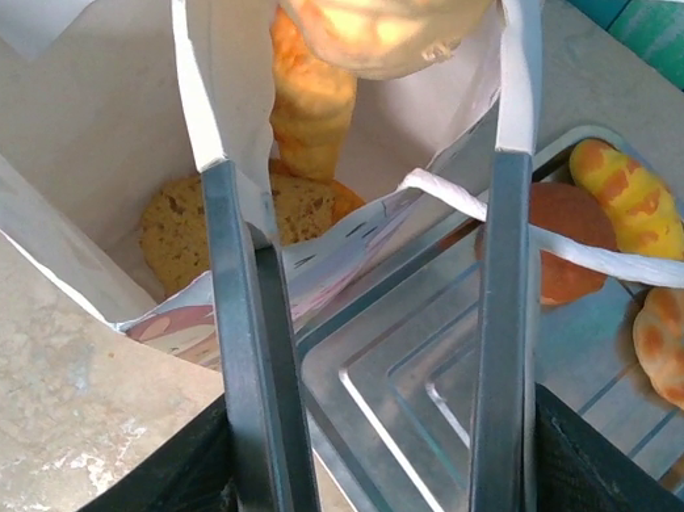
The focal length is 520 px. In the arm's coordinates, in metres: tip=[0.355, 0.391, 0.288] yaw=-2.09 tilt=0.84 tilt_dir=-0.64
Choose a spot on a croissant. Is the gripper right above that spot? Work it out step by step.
Croissant: pixel (310, 109)
Spot straight below the gripper: (335, 418)
Gap right in the picture ≈ -0.021 m
Gap up in the picture ≈ 0.160 m
Picture right, in the arm's axes = (cos(yaw), sin(yaw)) = (cos(-2.09), sin(-2.09)) = (-0.496, -0.868)
Picture up, in the arm's axes = (-sin(yaw), cos(yaw)) = (0.868, -0.496)
Move = gap right × picture right + gap up × picture up = -0.021 × (-0.496, -0.868) + 0.160 × (0.868, -0.496) = (0.149, -0.061) m
Goal = tip + move = (0.355, 0.391) + (0.149, -0.061) = (0.504, 0.330) m
Length of the move = √(0.149² + (-0.061)²) = 0.161 m
Lined up (within 0.02 m)? 0.161 ≥ 0.02, so no
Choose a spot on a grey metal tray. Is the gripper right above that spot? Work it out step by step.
Grey metal tray: pixel (403, 398)
Spot straight below the gripper: (335, 418)
Gap right in the picture ≈ 0.048 m
Gap up in the picture ≈ 0.013 m
Picture right, in the arm's axes = (cos(yaw), sin(yaw)) = (cos(-2.09), sin(-2.09)) = (-0.496, -0.868)
Picture up, in the arm's axes = (-sin(yaw), cos(yaw)) = (0.868, -0.496)
Move = gap right × picture right + gap up × picture up = 0.048 × (-0.496, -0.868) + 0.013 × (0.868, -0.496) = (-0.013, -0.048) m
Goal = tip + move = (0.355, 0.391) + (-0.013, -0.048) = (0.342, 0.343) m
Length of the move = √((-0.013)² + (-0.048)²) = 0.050 m
Lined up (within 0.02 m)? 0.050 ≥ 0.02, so no
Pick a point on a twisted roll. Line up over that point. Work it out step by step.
Twisted roll: pixel (626, 200)
Spot straight below the gripper: (335, 418)
Gap right in the picture ≈ 0.218 m
Gap up in the picture ≈ 0.155 m
Picture right, in the arm's axes = (cos(yaw), sin(yaw)) = (cos(-2.09), sin(-2.09)) = (-0.496, -0.868)
Picture up, in the arm's axes = (-sin(yaw), cos(yaw)) = (0.868, -0.496)
Move = gap right × picture right + gap up × picture up = 0.218 × (-0.496, -0.868) + 0.155 × (0.868, -0.496) = (0.026, -0.266) m
Goal = tip + move = (0.355, 0.391) + (0.026, -0.266) = (0.381, 0.125) m
Length of the move = √(0.026² + (-0.266)²) = 0.267 m
Lined up before moving (within 0.02 m)? 0.267 ≥ 0.02, so no
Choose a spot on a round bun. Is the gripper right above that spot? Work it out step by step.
Round bun: pixel (571, 210)
Spot straight below the gripper: (335, 418)
Gap right in the picture ≈ 0.168 m
Gap up in the picture ≈ 0.142 m
Picture right, in the arm's axes = (cos(yaw), sin(yaw)) = (cos(-2.09), sin(-2.09)) = (-0.496, -0.868)
Picture up, in the arm's axes = (-sin(yaw), cos(yaw)) = (0.868, -0.496)
Move = gap right × picture right + gap up × picture up = 0.168 × (-0.496, -0.868) + 0.142 × (0.868, -0.496) = (0.040, -0.216) m
Goal = tip + move = (0.355, 0.391) + (0.040, -0.216) = (0.395, 0.175) m
Length of the move = √(0.040² + (-0.216)²) = 0.220 m
Lined up (within 0.02 m)? 0.220 ≥ 0.02, so no
